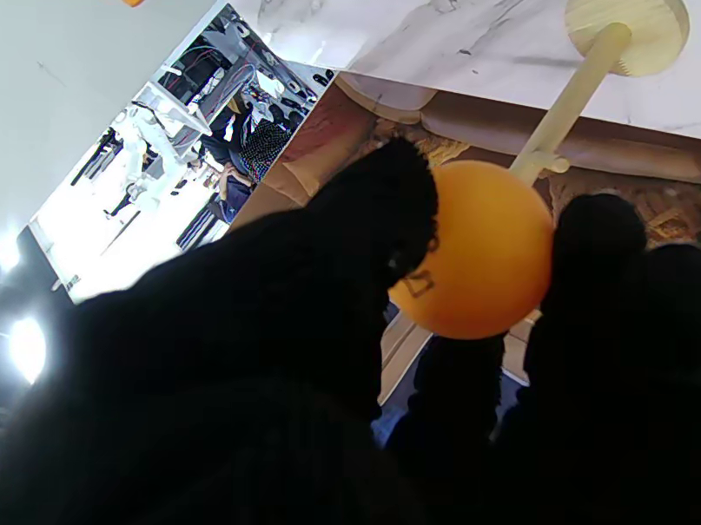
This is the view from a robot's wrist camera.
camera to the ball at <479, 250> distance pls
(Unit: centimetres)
Approx. 10.2 cm.
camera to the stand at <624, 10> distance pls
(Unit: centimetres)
Approx. 31.8 cm.
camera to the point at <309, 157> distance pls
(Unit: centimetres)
Approx. 91.3 cm.
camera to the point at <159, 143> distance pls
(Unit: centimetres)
Approx. 274.5 cm.
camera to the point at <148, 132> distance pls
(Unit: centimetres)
Approx. 271.6 cm.
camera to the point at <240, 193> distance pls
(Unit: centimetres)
Approx. 445.9 cm.
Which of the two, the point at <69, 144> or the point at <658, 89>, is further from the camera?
The point at <69, 144>.
